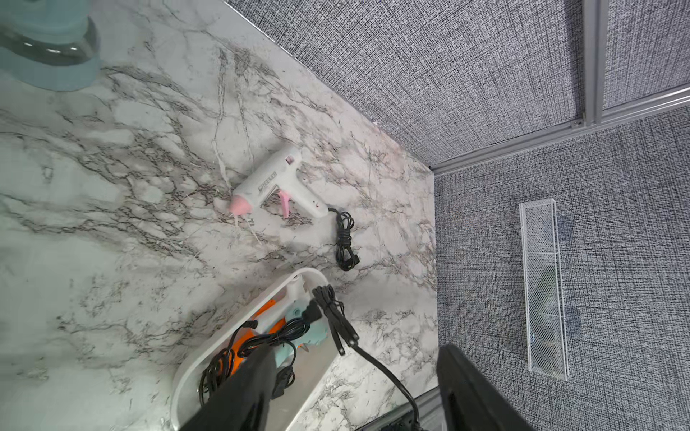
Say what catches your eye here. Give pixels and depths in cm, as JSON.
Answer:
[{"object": "teal gun", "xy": [314, 335], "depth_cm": 39.2}, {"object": "orange gun", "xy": [245, 336], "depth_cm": 32.4}]

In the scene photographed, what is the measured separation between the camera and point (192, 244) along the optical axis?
332 mm

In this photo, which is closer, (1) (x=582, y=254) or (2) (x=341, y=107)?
(2) (x=341, y=107)

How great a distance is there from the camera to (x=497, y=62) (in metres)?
0.541

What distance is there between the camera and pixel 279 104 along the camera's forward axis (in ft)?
1.509

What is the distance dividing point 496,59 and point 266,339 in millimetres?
686

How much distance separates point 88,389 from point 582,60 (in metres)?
0.963

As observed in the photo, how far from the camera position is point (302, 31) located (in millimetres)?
488

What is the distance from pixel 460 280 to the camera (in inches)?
32.31

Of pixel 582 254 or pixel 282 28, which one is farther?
pixel 582 254

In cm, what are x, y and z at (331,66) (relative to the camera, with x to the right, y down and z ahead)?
(-4.8, -33.2, 55.7)

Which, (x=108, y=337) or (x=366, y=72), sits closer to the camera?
(x=108, y=337)

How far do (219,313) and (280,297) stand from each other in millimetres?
90

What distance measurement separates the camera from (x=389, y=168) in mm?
714

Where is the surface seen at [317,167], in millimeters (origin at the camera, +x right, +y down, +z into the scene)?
(-74, -104, 512)

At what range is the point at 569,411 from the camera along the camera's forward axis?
60.8cm

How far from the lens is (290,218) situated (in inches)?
17.81

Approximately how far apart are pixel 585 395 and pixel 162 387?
0.892 metres
